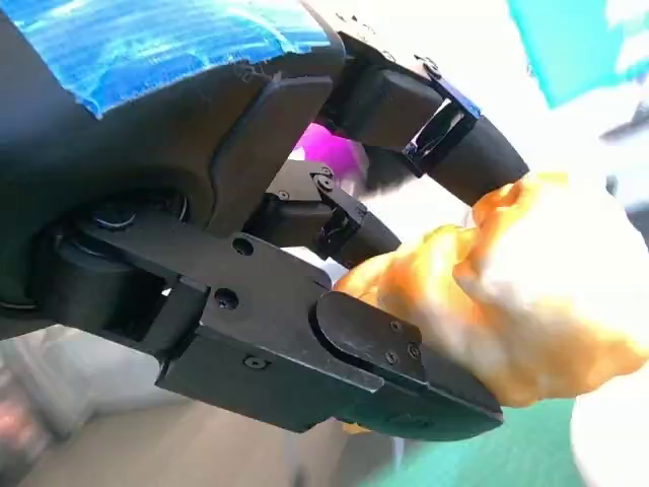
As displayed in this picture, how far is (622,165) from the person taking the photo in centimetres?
91.1

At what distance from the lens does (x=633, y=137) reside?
90.9 centimetres

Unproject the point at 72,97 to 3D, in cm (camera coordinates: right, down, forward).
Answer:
(-3.2, -1.9, 5.0)

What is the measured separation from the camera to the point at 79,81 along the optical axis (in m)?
0.050

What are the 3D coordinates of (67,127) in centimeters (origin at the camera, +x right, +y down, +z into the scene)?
(-3.2, -1.5, 5.0)

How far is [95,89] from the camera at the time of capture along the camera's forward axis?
1.98 inches

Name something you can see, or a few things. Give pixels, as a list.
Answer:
- golden crust (527, 294)

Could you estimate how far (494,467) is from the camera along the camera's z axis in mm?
337

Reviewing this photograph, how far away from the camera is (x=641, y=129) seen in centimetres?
90.5

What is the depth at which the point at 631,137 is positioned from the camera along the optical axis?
2.984ft

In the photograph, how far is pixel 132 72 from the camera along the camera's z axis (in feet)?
0.170
